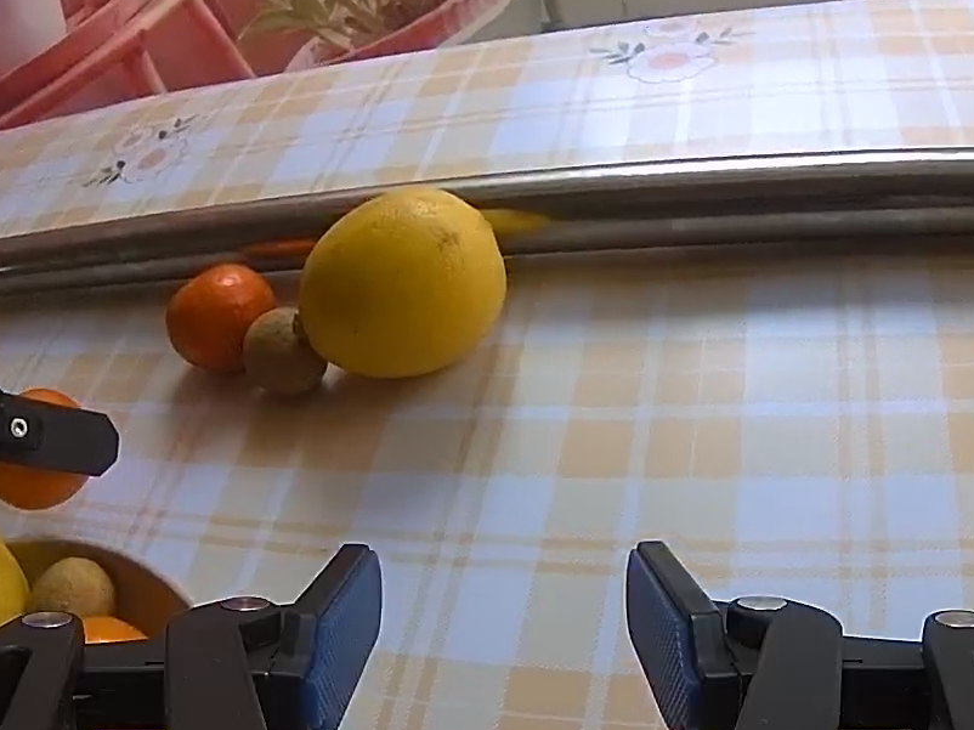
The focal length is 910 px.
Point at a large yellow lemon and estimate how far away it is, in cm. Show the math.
Pixel: (405, 282)
Opposite edges: (300, 282), (505, 282)
Span in pixels = 505 - 300 = 205 px
Real span ≈ 6.1 cm
Depth = focal length · real span / span in pixels = 910 · 6.1 / 205 = 27.1 cm
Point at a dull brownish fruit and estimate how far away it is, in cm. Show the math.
Pixel: (283, 363)
Opposite edges: (257, 318), (301, 395)
Span in pixels = √((301 - 257)² + (395 - 318)²) = 89 px
Real span ≈ 2.9 cm
Depth = focal length · real span / span in pixels = 910 · 2.9 / 89 = 29.7 cm
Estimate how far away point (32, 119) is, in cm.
76.8
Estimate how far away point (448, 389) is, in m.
0.278
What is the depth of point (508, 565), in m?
0.230
